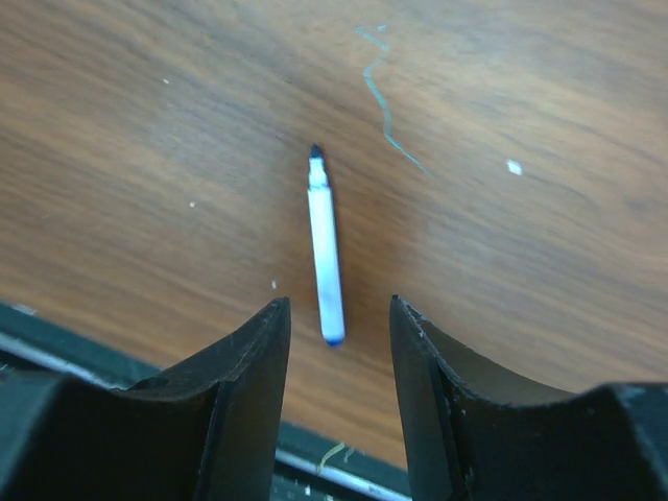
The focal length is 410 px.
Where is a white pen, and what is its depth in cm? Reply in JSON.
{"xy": [320, 206], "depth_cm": 16.4}
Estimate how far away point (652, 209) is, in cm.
16.3
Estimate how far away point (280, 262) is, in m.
0.181
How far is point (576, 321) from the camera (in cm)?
18.4
